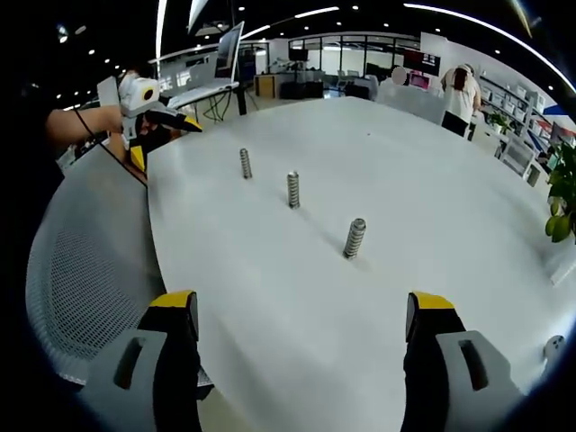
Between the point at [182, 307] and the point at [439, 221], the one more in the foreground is the point at [182, 307].
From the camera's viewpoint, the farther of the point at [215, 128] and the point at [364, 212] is the point at [215, 128].
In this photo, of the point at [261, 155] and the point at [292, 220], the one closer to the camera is the point at [292, 220].
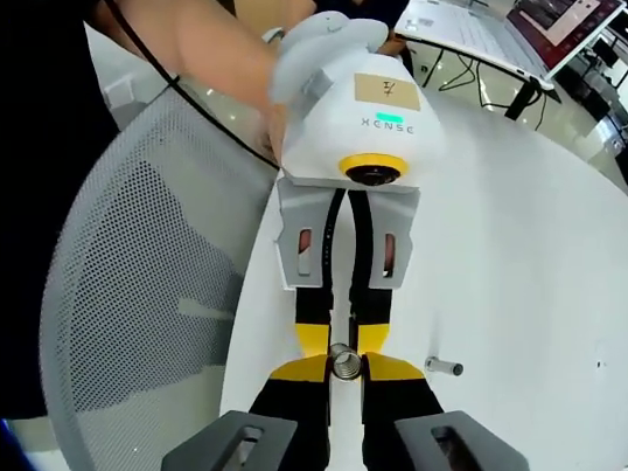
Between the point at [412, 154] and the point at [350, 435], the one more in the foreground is the point at [412, 154].
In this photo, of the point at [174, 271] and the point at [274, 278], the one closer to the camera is the point at [174, 271].
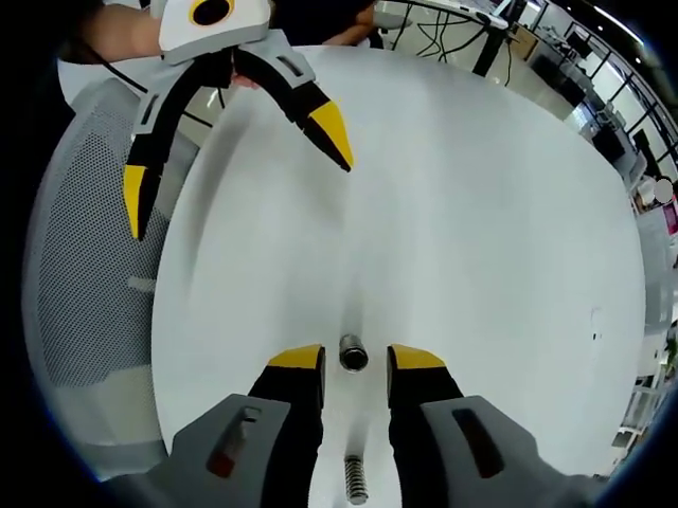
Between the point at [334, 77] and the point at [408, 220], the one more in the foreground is the point at [408, 220].
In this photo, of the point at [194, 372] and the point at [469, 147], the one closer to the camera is the point at [194, 372].
